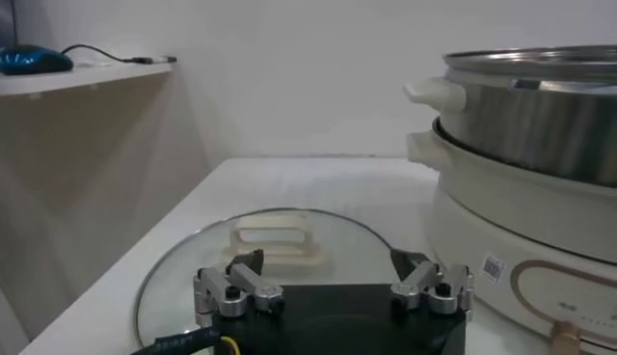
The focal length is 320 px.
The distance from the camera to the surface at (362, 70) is 62.1 cm.
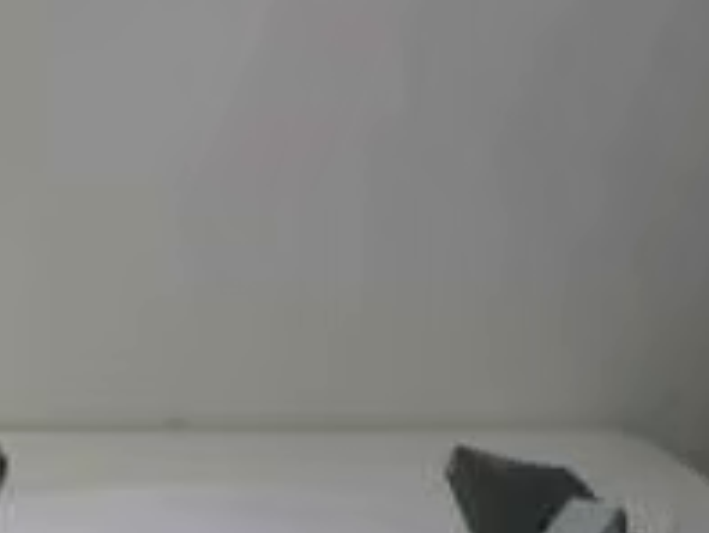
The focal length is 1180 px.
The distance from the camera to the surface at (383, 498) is 58.4 cm.
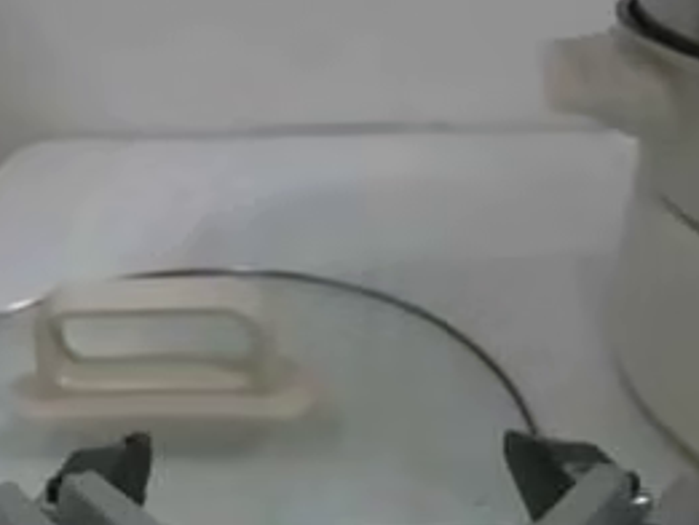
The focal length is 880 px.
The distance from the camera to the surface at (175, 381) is 31.8 cm.
